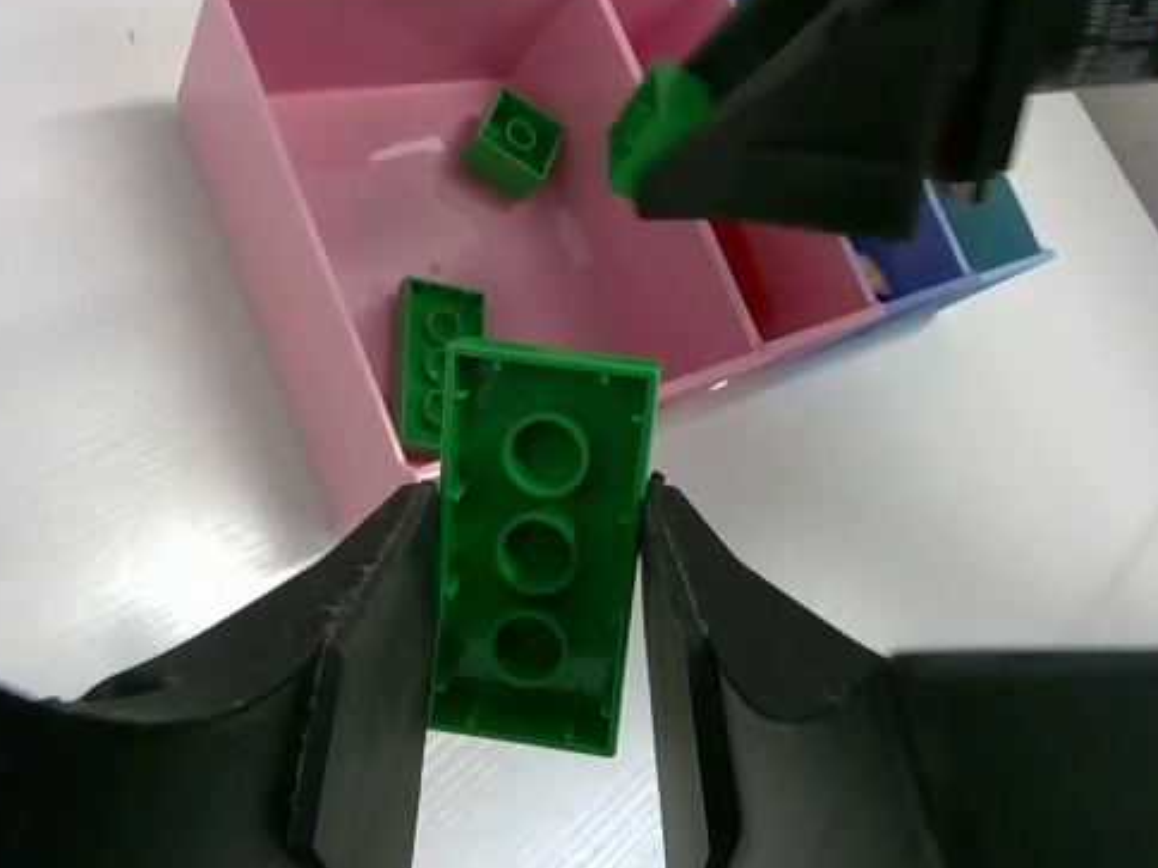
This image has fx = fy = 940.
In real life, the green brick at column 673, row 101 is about 37 mm long.
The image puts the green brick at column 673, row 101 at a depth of 281 mm.
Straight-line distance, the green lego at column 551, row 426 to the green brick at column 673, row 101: 171 mm.
